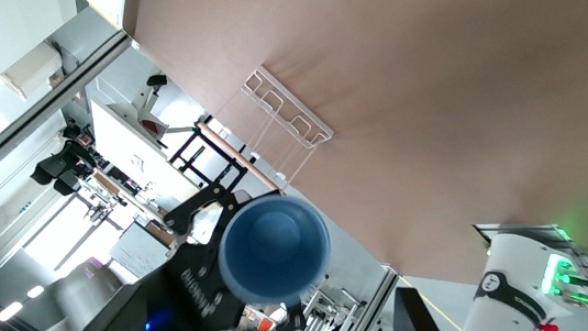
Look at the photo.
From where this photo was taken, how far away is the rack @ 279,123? 109.4 cm
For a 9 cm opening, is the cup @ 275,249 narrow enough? yep
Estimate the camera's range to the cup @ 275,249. 29.1 cm
